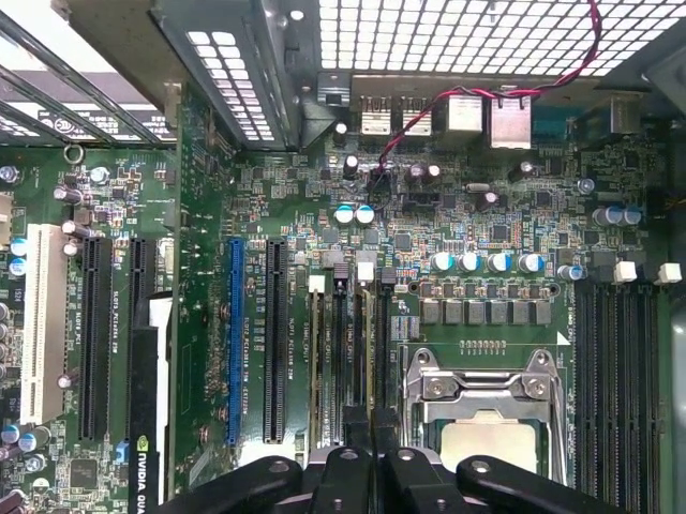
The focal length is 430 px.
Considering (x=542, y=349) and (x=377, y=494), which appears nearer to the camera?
(x=377, y=494)

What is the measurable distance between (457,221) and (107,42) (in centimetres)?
15.2

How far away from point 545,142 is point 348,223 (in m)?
0.10

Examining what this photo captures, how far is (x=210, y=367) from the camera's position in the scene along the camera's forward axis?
0.510 ft

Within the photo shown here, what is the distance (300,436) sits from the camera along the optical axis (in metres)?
0.19

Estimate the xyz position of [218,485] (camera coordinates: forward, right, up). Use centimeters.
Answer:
(9.5, -2.8, -5.0)

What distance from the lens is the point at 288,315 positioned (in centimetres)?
19.6

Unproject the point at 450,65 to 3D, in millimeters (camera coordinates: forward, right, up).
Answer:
(158, 41, 74)

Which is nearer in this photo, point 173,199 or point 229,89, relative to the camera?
point 229,89

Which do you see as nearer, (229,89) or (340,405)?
(229,89)

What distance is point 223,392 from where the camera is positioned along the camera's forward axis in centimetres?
17.4

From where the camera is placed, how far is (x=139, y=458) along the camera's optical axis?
0.12m

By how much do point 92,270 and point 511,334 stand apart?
19.3 cm

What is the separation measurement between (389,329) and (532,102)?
0.389 ft

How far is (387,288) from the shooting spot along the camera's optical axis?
0.18 m

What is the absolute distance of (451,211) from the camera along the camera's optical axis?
0.20 meters

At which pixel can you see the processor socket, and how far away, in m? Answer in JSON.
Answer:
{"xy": [488, 423], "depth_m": 0.190}

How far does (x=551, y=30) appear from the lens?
13.6 centimetres
